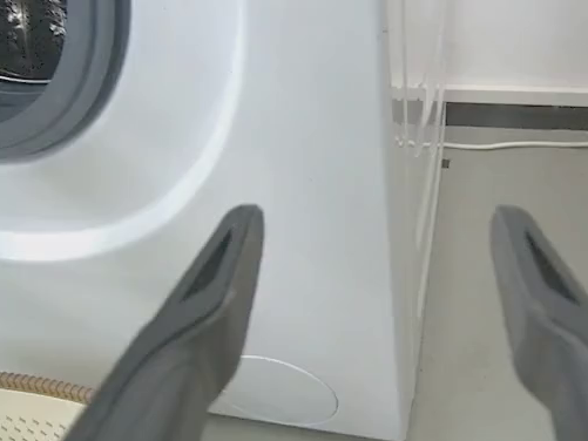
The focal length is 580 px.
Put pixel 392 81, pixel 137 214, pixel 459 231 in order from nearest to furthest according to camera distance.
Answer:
pixel 392 81 < pixel 137 214 < pixel 459 231

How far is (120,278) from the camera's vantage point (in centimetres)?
44.7

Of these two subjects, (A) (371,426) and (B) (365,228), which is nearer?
(B) (365,228)

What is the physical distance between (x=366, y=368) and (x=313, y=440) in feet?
0.529

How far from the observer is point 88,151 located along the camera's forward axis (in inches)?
15.43

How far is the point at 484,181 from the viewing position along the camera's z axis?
0.794 metres

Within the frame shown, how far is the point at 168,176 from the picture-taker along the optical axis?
38.1 cm

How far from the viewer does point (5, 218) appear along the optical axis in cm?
46.6

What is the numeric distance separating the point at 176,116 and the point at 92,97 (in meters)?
0.053

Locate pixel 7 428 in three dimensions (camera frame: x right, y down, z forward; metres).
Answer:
(-0.246, 0.179, 0.532)

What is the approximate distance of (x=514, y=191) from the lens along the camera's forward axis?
76.7 cm

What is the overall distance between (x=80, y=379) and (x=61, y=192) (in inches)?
9.49

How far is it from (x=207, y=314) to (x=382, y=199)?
9.60 inches

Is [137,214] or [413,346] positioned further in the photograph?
[413,346]

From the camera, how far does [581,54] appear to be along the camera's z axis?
75.2 centimetres

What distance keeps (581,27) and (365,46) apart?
616mm

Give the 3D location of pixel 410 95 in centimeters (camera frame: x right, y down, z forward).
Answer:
(7.1, -7.7, 34.7)

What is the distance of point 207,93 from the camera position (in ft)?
1.074

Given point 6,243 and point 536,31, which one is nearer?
point 6,243

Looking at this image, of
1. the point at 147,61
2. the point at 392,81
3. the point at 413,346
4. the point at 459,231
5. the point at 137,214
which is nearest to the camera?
the point at 392,81

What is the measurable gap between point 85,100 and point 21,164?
0.312 ft

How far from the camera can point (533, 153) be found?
0.819m

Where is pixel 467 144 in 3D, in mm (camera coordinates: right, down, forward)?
(265, -116, 856)
